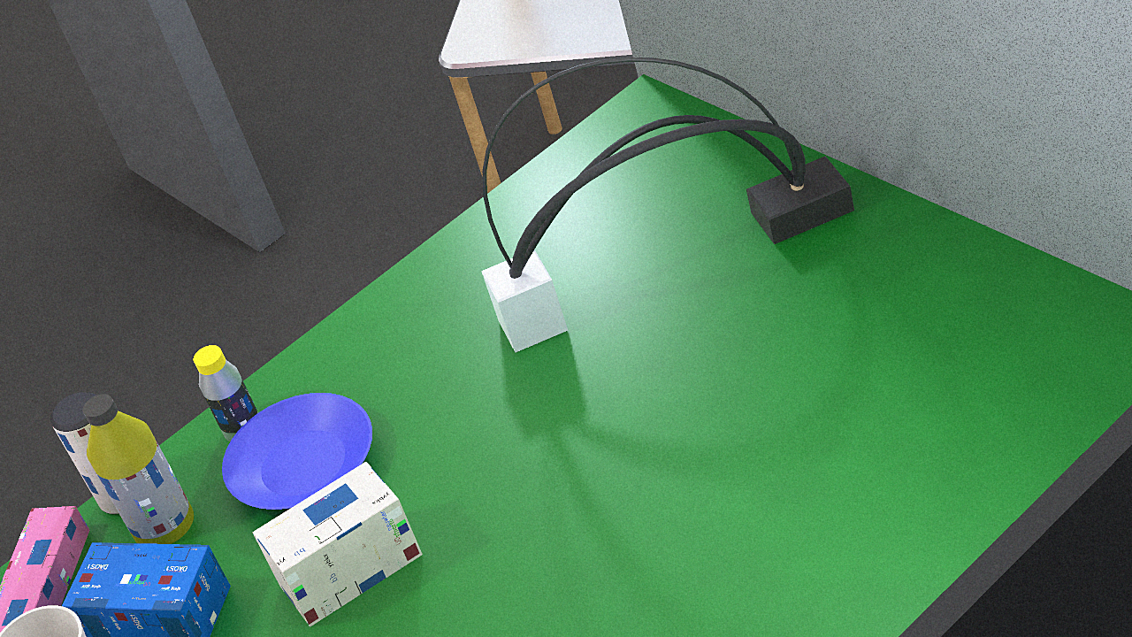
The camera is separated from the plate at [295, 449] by 205 cm.
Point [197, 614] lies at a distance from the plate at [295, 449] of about 24 cm.
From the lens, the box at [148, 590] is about 187 cm away.
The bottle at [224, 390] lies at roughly 204 cm from the camera.
